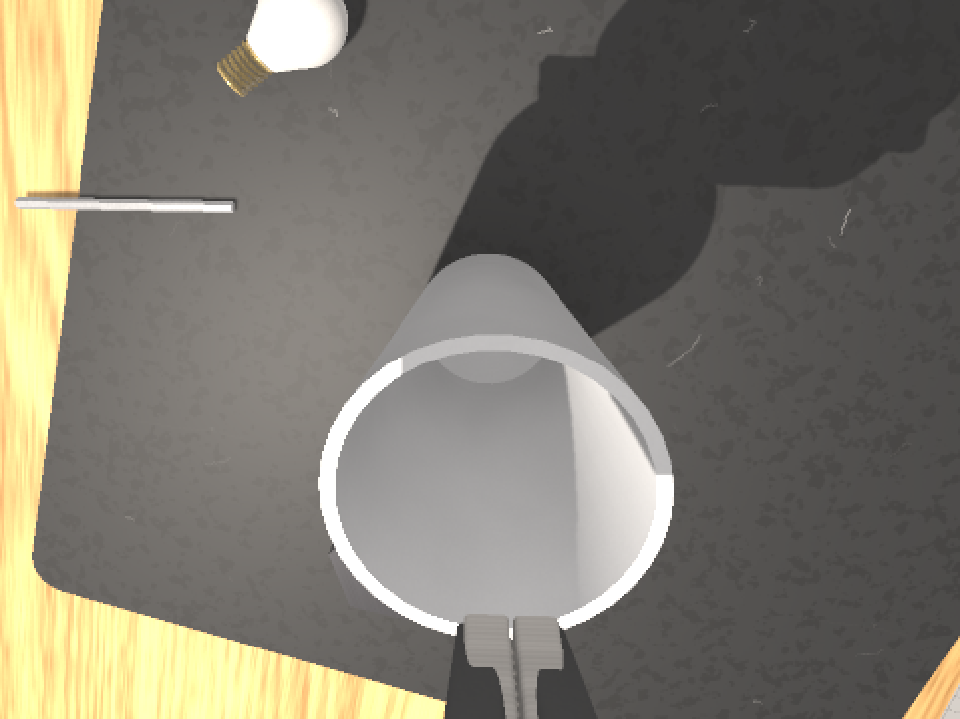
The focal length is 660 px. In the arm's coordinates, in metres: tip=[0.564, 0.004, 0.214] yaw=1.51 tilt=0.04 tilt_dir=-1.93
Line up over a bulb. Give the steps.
Bulb: pixel (289, 30)
Where the gripper would land: (494, 346)
Gap right in the image ~ -0.058 m
Gap up in the image ~ 0.095 m
Image right, in the arm's axes = (cos(yaw), sin(yaw)) = (cos(1.51), sin(1.51)) = (0.061, 0.998)
Image up, in the arm's axes = (-sin(yaw), cos(yaw)) = (-0.998, 0.061)
Move = gap right * image right + gap up * image up = -0.058 * (0.061, 0.998) + 0.095 * (-0.998, 0.061) = (-0.098, -0.052) m
New position = tip + move = (0.564, 0.004) + (-0.098, -0.052) = (0.466, -0.048) m
Distance to move = sqrt((-0.098)**2 + (-0.052)**2) = 0.111 m
Already lined up (within 0.02 m)? 0.111 >= 0.02, so no
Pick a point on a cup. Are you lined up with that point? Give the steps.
Cup: pixel (495, 459)
Where the gripper would land: (494, 346)
Gap right in the image ~ 0.000 m
Gap up in the image ~ -0.017 m
Image right, in the arm's axes = (cos(yaw), sin(yaw)) = (cos(1.51), sin(1.51)) = (0.061, 0.998)
Image up, in the arm's axes = (-sin(yaw), cos(yaw)) = (-0.998, 0.061)
Move = gap right * image right + gap up * image up = 0.000 * (0.061, 0.998) + (-0.017) * (-0.998, 0.061) = (0.017, -0.001) m
New position = tip + move = (0.564, 0.004) + (0.017, -0.001) = (0.581, 0.003) m
Distance to move = sqrt(0.017**2 + (-0.001)**2) = 0.017 m
Lined up (within 0.02 m)? 0.017 < 0.02, so yes
